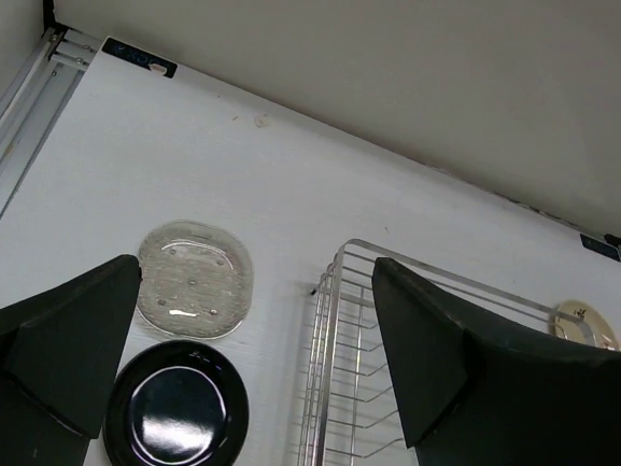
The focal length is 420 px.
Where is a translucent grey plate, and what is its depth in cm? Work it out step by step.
Position in the image: (196, 288)
Edge pixels: (194, 337), (196, 223)
Apparent size = √((196 − 194)² + (337 − 223)²) = 114 px
Physical size ≈ 14.6 cm
Depth = focal length × physical size / apparent size = 420 × 14.6 / 114 = 53.8 cm
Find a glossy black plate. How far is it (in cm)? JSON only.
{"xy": [177, 412], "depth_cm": 44.3}
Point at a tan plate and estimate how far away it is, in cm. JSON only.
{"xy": [567, 329], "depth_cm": 73.0}
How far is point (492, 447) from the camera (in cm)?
7.1
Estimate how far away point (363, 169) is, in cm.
72.3
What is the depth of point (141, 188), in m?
0.555
